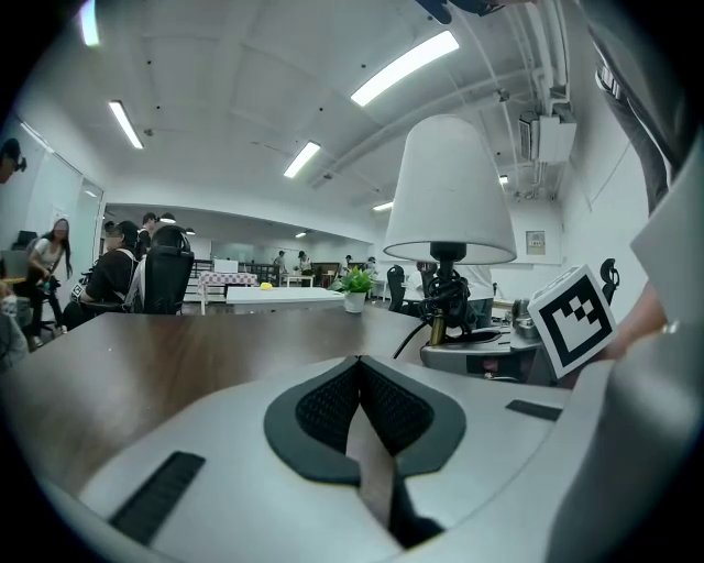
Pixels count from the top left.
Is the spot at pixel (413, 197) located more distant from the camera compared to the spot at pixel (262, 180)?
1: No
2: Yes

1: No

Is the spot at pixel (348, 280) located more distant from the camera compared to the spot at pixel (307, 354)?
1: No
2: Yes

2: Yes

Is the spot at pixel (261, 168) located more distant from the camera compared to the spot at pixel (286, 291)?
1: No
2: Yes

2: Yes

If you measured straight from the spot at pixel (363, 431) to the spot at pixel (286, 291) with a ruler, what would you get?
1: 118.6 cm
2: 78.1 cm
3: 33.8 cm
4: 51.4 cm

1: 118.6 cm

Estimate how far the spot at pixel (348, 280) lies from the spot at pixel (413, 197) in the physical scene.
1: 29.5 cm
2: 62.6 cm

2: 62.6 cm

What depth would a depth sensor at the camera report for the spot at pixel (363, 431)?
1: 24.8 cm
2: 35.3 cm
3: 17.4 cm
4: 50.4 cm

3: 17.4 cm

The spot at pixel (307, 354) and the spot at pixel (261, 168): distance?
1: 3607.6 cm
2: 1834.3 cm
3: 932.7 cm
4: 474.3 cm

4: 474.3 cm

